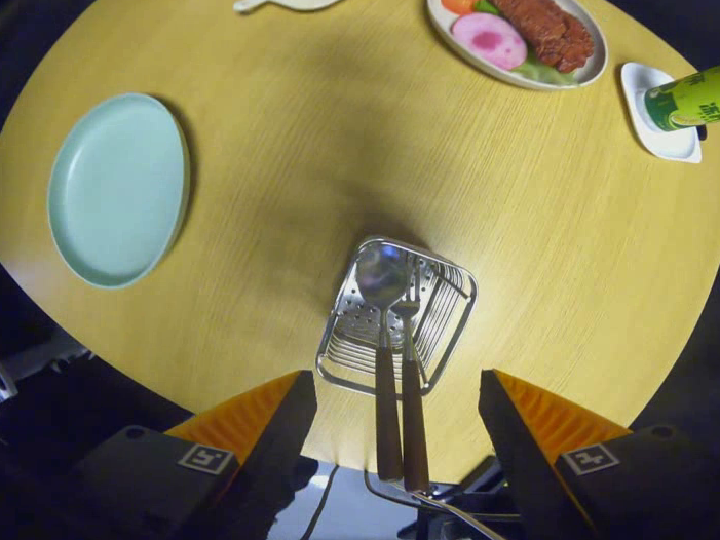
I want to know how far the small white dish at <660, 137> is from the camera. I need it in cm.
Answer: Roughly 23.6 centimetres from the viewpoint.
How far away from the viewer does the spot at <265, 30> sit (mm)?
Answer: Somewhere near 251 millimetres.
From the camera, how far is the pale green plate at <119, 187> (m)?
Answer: Its depth is about 0.275 metres.
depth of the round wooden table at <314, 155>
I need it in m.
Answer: 0.266 metres or so.
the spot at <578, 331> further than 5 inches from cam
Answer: Yes
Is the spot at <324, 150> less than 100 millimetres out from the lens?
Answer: No
